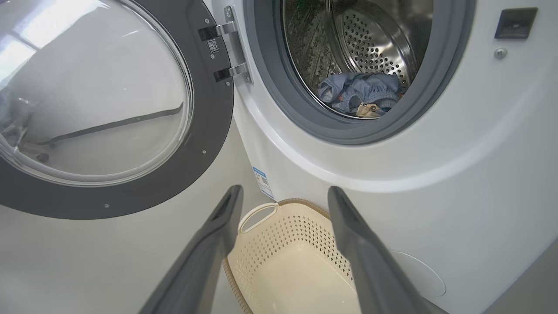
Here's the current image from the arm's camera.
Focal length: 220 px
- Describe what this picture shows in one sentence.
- A gripper with two dark fingers reaches toward an open white front-loading washing machine with some blue and tan fabric inside, and an empty cream basket sits below.
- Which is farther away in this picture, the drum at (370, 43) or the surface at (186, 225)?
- the surface at (186, 225)
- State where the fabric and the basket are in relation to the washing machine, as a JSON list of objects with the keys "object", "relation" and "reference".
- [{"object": "fabric", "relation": "in", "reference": "washing machine"}, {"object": "basket", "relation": "next to", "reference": "washing machine"}]
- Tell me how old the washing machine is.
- The photo can't show the washing machine's age, so I can't tell.
